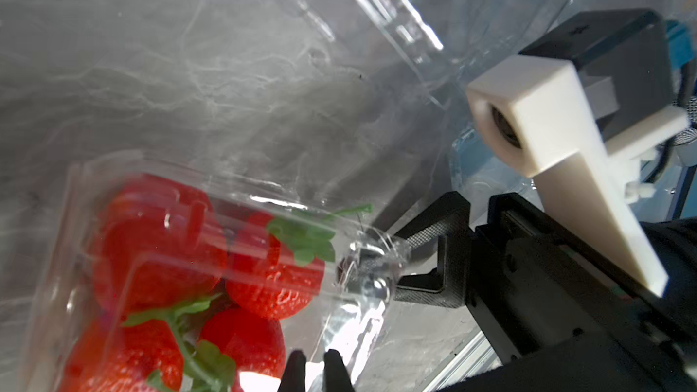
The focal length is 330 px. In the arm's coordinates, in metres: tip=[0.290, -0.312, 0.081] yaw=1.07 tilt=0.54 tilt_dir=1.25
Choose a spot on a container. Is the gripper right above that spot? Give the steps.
Container: at (299, 285)
Spot straight below the gripper: (274, 297)
Gap right in the image ≈ 0.010 m
Gap up in the image ≈ 0.001 m
Image right, in the arm's axes = (cos(yaw), sin(yaw)) = (cos(1.07), sin(1.07)) = (0.480, 0.877)
Image up, in the arm's axes = (-sin(yaw), cos(yaw)) = (-0.877, 0.480)
Move = gap right × image right + gap up × image up = 0.010 × (0.480, 0.877) + 0.001 × (-0.877, 0.480) = (0.004, 0.009) m
New position = tip + move = (0.290, -0.312) + (0.004, 0.009) = (0.294, -0.303) m
Distance to move = √(0.004² + 0.009²) = 0.010 m
Lined up (within 0.02 m)? 0.010 < 0.02, so yes
